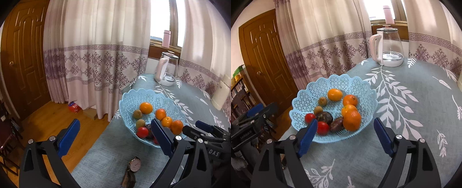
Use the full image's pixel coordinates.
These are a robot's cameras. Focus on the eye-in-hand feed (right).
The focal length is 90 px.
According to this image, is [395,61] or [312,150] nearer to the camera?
[312,150]

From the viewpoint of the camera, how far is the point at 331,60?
2.568 feet

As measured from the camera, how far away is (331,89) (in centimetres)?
26.3

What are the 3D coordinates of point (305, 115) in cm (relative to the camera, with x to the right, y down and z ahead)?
(-9.8, 4.9, 19.7)

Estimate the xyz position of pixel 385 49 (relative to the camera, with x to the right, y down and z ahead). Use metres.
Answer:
(0.198, -0.226, 0.369)

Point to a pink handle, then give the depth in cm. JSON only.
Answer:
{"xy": [372, 47], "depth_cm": 33.4}

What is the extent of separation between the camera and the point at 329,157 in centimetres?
14.9

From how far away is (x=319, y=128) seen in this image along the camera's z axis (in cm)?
16.8

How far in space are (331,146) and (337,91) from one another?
0.151 m

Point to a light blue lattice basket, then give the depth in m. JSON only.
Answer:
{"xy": [311, 94], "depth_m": 0.267}

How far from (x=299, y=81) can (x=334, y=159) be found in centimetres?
148.4

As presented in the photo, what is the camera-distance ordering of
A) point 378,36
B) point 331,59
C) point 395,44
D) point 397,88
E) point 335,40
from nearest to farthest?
point 397,88 < point 378,36 < point 395,44 < point 335,40 < point 331,59

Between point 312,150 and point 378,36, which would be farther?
point 378,36

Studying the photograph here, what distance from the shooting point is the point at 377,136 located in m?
0.165

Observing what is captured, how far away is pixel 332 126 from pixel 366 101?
106 millimetres

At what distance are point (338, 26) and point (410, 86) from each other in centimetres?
66.7

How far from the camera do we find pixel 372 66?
412 mm

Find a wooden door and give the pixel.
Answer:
[267, 58]

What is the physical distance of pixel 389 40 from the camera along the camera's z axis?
320mm

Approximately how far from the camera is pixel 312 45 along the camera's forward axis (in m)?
0.829
